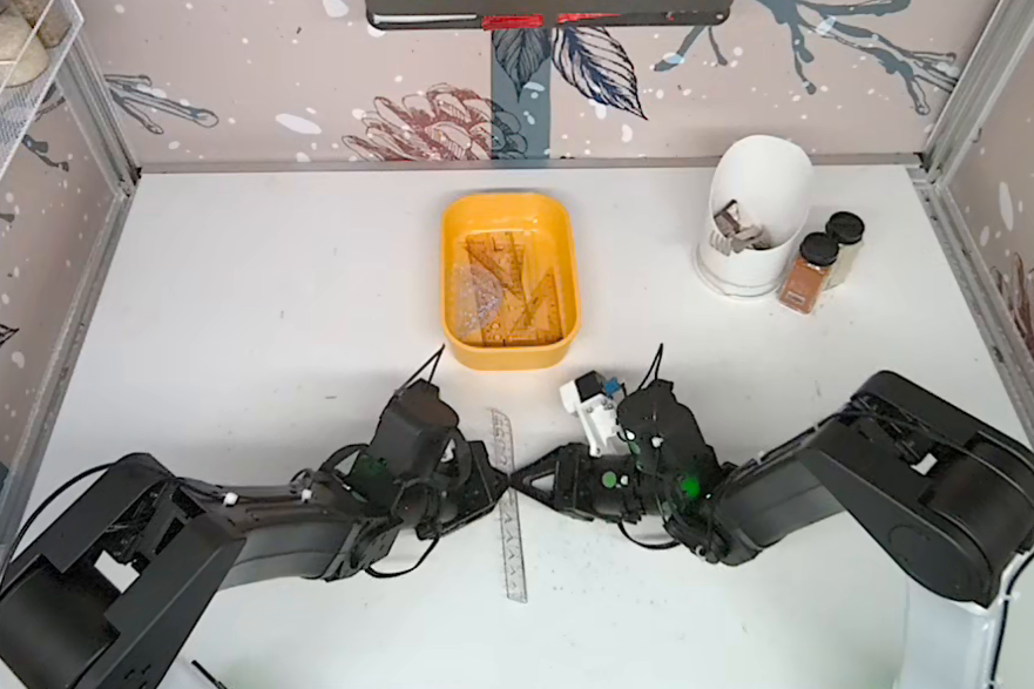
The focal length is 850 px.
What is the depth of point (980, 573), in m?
0.49
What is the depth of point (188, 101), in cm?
120.2
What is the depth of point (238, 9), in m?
1.09
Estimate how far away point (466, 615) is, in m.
0.83
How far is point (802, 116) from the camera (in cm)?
124.1
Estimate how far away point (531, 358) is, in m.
1.01
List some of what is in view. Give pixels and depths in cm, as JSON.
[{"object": "pink triangle set square", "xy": [532, 298], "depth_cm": 107.7}, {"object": "pink flat set square", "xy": [479, 294], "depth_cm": 107.9}, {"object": "brown spice jar", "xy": [802, 289], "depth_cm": 103.5}, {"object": "white utensil holder cup", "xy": [769, 178], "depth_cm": 102.3}, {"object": "yellow plastic storage box", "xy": [509, 259], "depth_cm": 111.9}, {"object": "metal clips in cup", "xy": [731, 234], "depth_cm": 104.7}]
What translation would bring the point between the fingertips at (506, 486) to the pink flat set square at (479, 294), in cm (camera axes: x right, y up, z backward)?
-3.1, 19.3, -17.2
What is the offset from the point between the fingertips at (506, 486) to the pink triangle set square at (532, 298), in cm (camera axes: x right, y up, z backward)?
3.6, 18.7, -17.0
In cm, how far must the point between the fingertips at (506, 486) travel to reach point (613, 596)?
15.2
